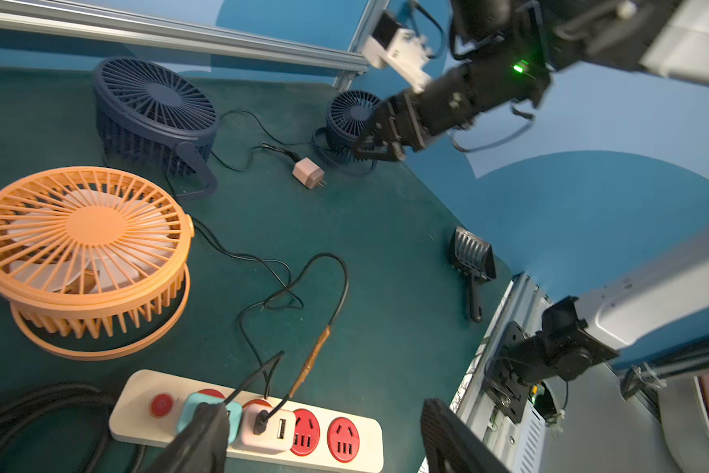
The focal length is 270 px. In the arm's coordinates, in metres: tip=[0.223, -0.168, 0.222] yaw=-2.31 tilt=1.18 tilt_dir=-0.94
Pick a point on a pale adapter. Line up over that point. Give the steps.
Pale adapter: at (275, 429)
Going straight down, the gripper lands at: (240, 440)
Gap right in the image ≈ 0.027 m
Gap up in the image ≈ 0.008 m
Image right, in the arm's axes = (cos(yaw), sin(yaw)) = (cos(-2.31), sin(-2.31)) = (-0.674, -0.739)
Image up, in the arm's axes = (-sin(yaw), cos(yaw)) = (0.739, -0.674)
Move = gap right × image right + gap up × image up = 0.027 × (-0.674, -0.739) + 0.008 × (0.739, -0.674) = (-0.012, -0.025) m
Target = tip + move = (0.223, -0.168) + (-0.012, -0.025) = (0.211, -0.193) m
Length of the move = √((-0.012)² + (-0.025)²) = 0.028 m
Lined up already (within 0.02 m)? 0.028 ≥ 0.02, so no
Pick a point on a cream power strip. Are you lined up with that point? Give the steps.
Cream power strip: at (357, 439)
Going straight down, the gripper lands at: (240, 440)
Gap right in the image ≈ 0.122 m
Gap up in the image ≈ 0.007 m
Image right, in the arm's axes = (cos(yaw), sin(yaw)) = (cos(-2.31), sin(-2.31)) = (-0.674, -0.739)
Image up, in the arm's axes = (-sin(yaw), cos(yaw)) = (0.739, -0.674)
Move = gap right × image right + gap up × image up = 0.122 × (-0.674, -0.739) + 0.007 × (0.739, -0.674) = (-0.077, -0.095) m
Target = tip + move = (0.223, -0.168) + (-0.077, -0.095) = (0.146, -0.263) m
Length of the move = √((-0.077)² + (-0.095)²) = 0.122 m
Lined up (within 0.02 m)? 0.122 ≥ 0.02, so no
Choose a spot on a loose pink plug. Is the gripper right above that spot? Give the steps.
Loose pink plug: at (309, 173)
Going straight down, the gripper lands at: (240, 440)
Gap right in the image ≈ 0.056 m
Gap up in the image ≈ 0.364 m
Image right, in the arm's axes = (cos(yaw), sin(yaw)) = (cos(-2.31), sin(-2.31)) = (-0.674, -0.739)
Image up, in the arm's axes = (-sin(yaw), cos(yaw)) = (0.739, -0.674)
Move = gap right × image right + gap up × image up = 0.056 × (-0.674, -0.739) + 0.364 × (0.739, -0.674) = (0.231, -0.287) m
Target = tip + move = (0.223, -0.168) + (0.231, -0.287) = (0.454, -0.455) m
Length of the move = √(0.231² + (-0.287)²) = 0.368 m
Lined up (within 0.02 m)? 0.368 ≥ 0.02, so no
